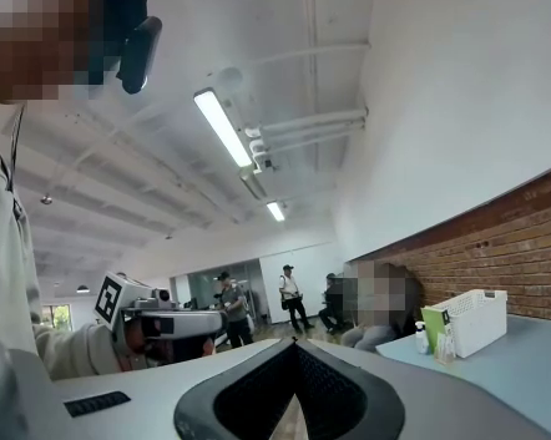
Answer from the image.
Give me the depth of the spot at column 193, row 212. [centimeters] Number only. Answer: 509.0
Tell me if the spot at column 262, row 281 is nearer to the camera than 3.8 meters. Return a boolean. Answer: false
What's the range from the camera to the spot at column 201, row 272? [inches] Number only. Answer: 213.2
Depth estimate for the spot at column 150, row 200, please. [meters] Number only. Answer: 3.839
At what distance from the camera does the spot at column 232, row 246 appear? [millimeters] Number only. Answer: 5495
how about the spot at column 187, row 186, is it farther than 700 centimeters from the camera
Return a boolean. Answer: false
